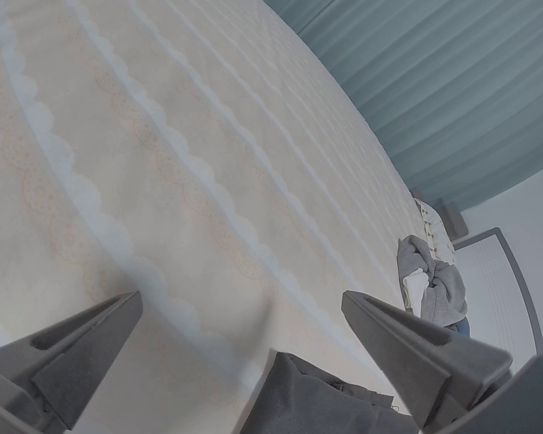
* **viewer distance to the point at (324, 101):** 50.1 centimetres
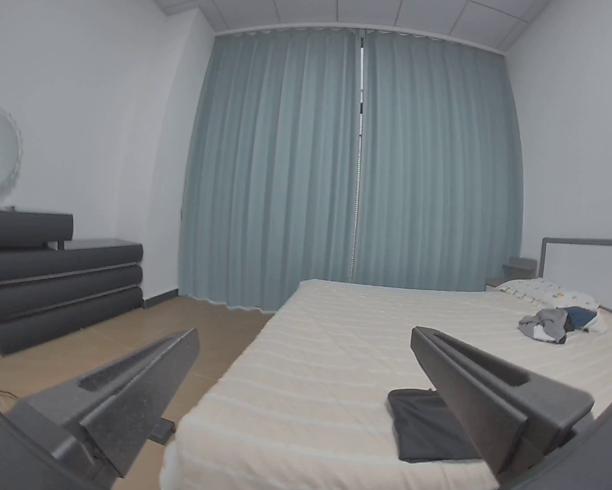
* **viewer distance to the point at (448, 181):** 177.6 centimetres
